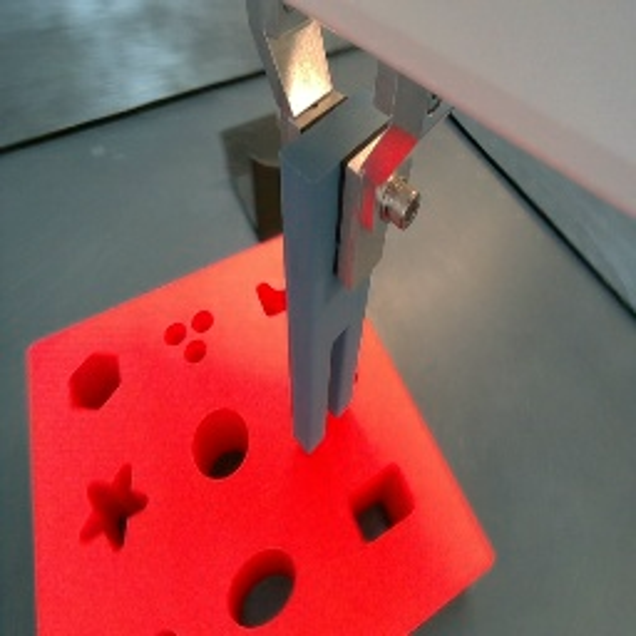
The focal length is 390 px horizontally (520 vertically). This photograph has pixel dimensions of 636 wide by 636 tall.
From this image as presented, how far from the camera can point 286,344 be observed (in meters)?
0.277

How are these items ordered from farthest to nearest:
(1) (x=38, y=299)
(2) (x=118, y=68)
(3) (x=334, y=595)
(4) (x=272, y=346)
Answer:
(2) (x=118, y=68), (1) (x=38, y=299), (4) (x=272, y=346), (3) (x=334, y=595)

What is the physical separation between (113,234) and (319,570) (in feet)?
1.051

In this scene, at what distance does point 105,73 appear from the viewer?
0.470 m

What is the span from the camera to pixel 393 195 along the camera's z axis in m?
0.105

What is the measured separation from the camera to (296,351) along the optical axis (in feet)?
0.552

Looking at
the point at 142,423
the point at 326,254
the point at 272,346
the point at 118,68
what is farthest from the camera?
the point at 118,68

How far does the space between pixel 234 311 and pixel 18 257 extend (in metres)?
0.248

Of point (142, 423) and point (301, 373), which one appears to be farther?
point (142, 423)

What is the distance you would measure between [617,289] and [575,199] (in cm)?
7.9

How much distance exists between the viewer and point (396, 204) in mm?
105

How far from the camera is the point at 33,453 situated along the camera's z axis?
0.236 m

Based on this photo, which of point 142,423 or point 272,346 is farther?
point 272,346

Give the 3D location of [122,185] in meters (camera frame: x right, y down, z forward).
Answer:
(-0.207, -0.112, 0.427)

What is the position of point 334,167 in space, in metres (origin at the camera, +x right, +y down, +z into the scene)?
(0.007, -0.032, 0.109)

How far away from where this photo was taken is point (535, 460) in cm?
29.3

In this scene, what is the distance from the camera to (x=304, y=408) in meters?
0.197

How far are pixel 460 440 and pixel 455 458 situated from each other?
0.48 inches

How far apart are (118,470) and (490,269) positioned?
0.346 m

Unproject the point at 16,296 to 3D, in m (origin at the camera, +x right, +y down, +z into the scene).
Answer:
(-0.270, -0.016, 0.353)

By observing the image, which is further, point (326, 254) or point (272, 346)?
point (272, 346)

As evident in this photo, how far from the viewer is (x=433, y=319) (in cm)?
35.1

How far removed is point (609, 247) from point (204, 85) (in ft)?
1.599
